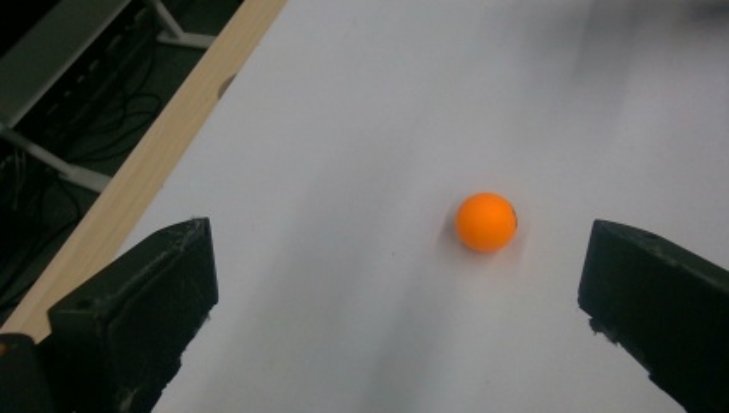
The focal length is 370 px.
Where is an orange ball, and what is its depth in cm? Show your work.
Location: (487, 214)
Endpoints: (456, 222), (516, 222)
Size in the image = 516 − 456 = 60 px
True size ≈ 3.8 cm
Depth = focal length × true size ÷ size in the image = 370 × 3.8 ÷ 60 = 23.4 cm
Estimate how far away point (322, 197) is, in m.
0.326
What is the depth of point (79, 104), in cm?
165.2
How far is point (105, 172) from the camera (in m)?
1.403
